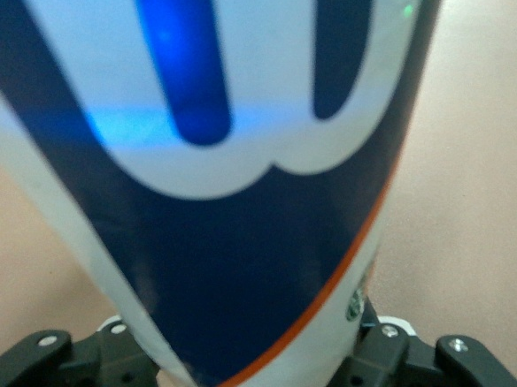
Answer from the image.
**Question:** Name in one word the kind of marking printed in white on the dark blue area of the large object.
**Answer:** Lettering

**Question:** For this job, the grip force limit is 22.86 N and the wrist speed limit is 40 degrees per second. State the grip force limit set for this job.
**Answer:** The grip force limit is 22.86 N.

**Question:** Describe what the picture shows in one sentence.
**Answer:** A close-up of a dark blue and white object with big white lettering and a thin orange curved line, in front of a plain beige surface, with black gripper parts at the bottom corners.

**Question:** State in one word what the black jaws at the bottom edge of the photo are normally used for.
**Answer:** Gripping

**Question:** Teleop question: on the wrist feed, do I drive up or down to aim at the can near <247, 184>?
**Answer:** up

